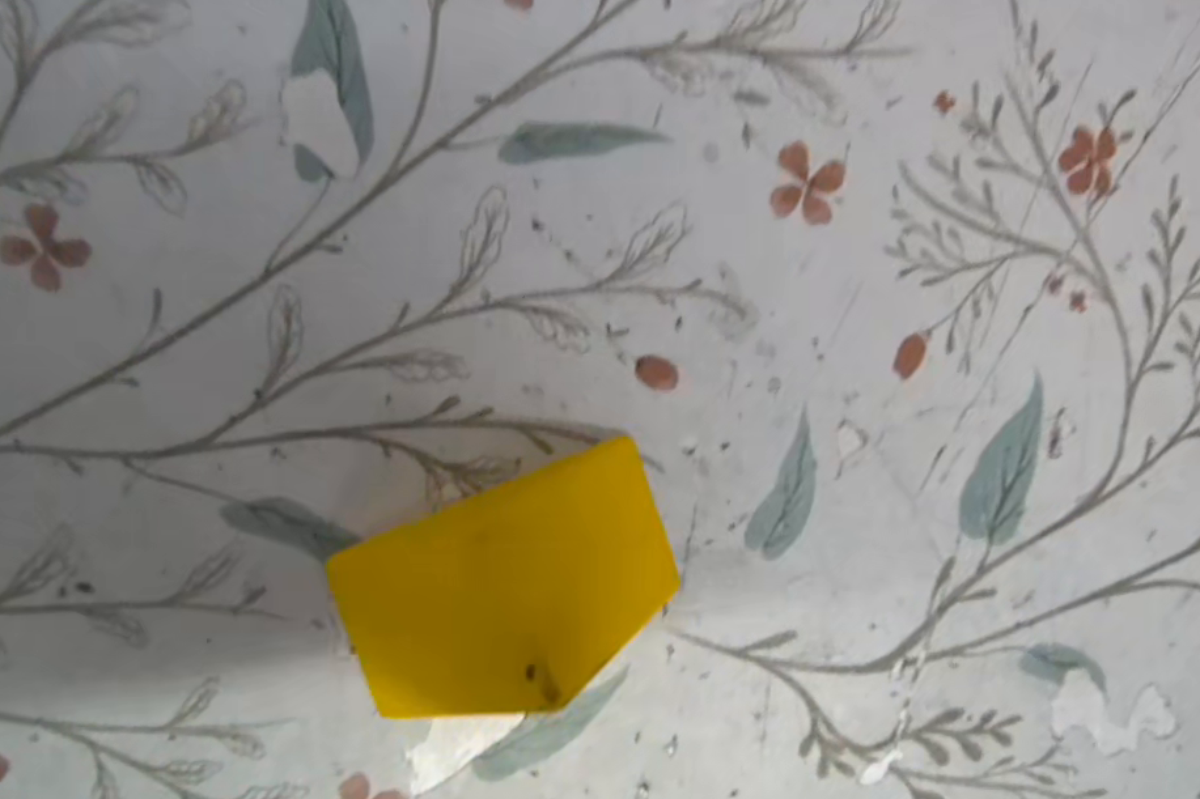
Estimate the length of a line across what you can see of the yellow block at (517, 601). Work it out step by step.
True size ≈ 5.5 cm
Opposite edges: (361, 666), (667, 540)
Size in the image = √((667 - 361)² + (666 - 540)²) = 331 px
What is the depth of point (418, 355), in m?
0.152
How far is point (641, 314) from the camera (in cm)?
15.9
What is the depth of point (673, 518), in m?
0.163
